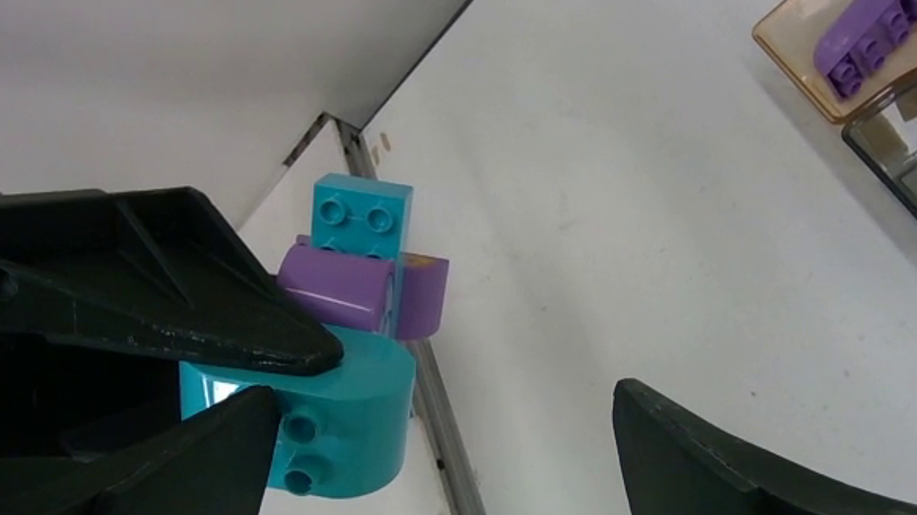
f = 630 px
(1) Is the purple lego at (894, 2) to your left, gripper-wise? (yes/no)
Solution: no
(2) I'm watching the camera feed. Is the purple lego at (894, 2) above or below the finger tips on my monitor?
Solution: above
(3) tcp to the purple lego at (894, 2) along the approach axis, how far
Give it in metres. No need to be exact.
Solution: 0.24
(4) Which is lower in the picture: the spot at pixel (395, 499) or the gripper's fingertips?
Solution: the spot at pixel (395, 499)
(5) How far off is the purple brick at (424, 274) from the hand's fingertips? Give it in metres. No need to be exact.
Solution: 0.09
